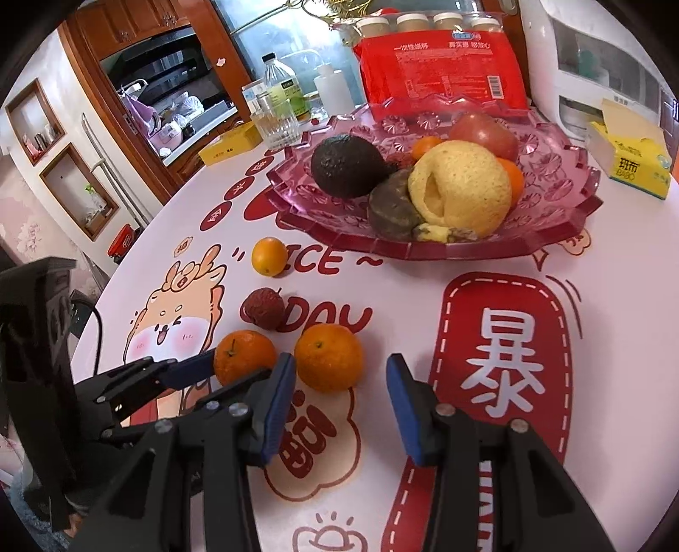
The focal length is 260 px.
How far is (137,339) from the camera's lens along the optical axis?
0.813 ft

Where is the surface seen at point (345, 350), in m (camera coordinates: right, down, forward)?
(0.002, 0.030, 0.135)

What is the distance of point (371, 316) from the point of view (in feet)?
0.57

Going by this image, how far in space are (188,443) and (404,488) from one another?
4.33 inches

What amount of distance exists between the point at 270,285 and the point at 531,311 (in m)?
0.21

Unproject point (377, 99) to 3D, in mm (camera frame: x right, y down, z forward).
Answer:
(57, -306, 324)

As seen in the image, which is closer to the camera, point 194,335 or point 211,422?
point 211,422

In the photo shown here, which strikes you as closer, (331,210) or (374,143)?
(331,210)

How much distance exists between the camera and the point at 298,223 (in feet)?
0.47

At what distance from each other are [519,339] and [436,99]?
27.5cm

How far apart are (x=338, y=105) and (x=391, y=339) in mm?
475

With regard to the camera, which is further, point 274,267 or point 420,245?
point 274,267

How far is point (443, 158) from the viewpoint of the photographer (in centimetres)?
12.6

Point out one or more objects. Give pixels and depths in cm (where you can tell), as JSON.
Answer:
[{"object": "yellow apple", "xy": [461, 193], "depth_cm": 12.3}, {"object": "yellow tissue box", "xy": [632, 164]}, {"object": "red package", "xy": [441, 68]}, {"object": "white appliance", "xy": [594, 64]}, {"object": "avocado", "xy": [346, 166], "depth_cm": 17.8}, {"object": "pink glass fruit plate", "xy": [548, 238]}]

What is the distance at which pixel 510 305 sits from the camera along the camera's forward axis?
0.478 ft

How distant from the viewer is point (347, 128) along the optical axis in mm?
251

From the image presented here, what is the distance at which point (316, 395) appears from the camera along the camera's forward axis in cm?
15.4

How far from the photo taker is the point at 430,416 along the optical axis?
77 millimetres
